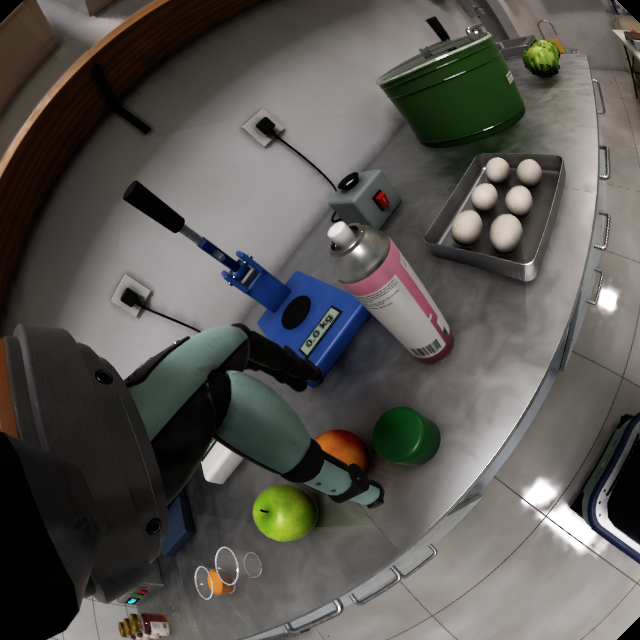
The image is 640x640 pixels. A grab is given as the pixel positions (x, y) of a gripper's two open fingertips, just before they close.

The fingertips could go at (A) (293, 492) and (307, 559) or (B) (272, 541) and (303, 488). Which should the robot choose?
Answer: B

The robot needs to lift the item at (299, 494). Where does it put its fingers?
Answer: [[285, 478], [285, 547]]

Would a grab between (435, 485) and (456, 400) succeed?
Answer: No

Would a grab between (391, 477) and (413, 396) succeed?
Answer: Yes

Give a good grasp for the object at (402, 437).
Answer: [[395, 472], [423, 404]]

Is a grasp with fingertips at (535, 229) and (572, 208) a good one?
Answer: Yes

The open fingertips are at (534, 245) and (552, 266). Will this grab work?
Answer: Yes

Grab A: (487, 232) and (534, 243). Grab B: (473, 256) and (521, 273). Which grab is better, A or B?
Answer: A

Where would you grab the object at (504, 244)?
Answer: [[489, 237], [528, 247]]

